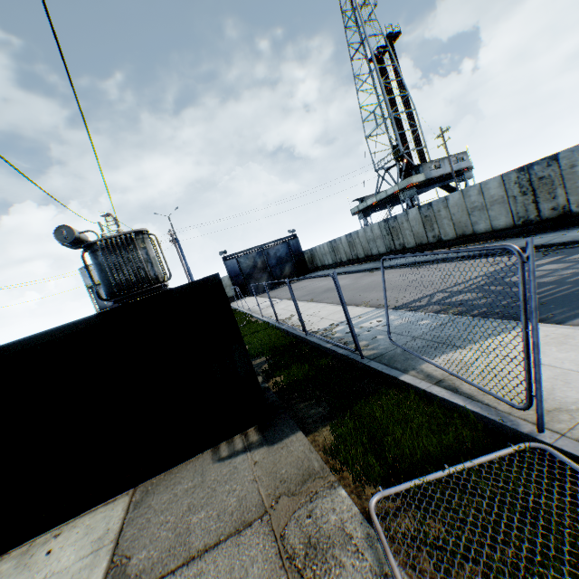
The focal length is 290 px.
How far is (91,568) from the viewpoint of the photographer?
141 inches

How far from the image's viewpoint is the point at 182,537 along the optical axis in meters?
3.58

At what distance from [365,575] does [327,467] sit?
1.41 m

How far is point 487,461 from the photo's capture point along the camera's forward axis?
3162mm

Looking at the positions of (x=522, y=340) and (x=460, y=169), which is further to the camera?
(x=460, y=169)

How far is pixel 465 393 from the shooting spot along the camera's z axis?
443cm

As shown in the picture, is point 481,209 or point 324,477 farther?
point 481,209

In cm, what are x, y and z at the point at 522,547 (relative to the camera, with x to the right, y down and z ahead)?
(183, 203, 228)

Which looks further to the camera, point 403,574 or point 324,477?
point 324,477

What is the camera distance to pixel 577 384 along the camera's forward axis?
3844 mm

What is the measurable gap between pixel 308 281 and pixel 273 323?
18447mm

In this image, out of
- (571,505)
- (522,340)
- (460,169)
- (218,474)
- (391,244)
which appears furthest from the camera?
(460,169)

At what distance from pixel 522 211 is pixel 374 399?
50.9 ft

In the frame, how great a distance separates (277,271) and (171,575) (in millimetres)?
38063

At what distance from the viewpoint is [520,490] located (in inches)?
110

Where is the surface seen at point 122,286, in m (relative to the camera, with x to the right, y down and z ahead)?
(-7.77, -0.15, 13.48)

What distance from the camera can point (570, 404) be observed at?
11.7 feet

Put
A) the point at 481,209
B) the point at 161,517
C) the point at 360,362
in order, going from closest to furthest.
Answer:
the point at 161,517
the point at 360,362
the point at 481,209

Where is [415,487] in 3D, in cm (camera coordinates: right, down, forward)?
(136, 212, 311)

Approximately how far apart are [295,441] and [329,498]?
1330 mm

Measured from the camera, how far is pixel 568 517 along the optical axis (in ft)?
8.31

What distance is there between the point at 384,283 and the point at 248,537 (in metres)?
5.31

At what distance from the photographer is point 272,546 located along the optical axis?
3.06 metres
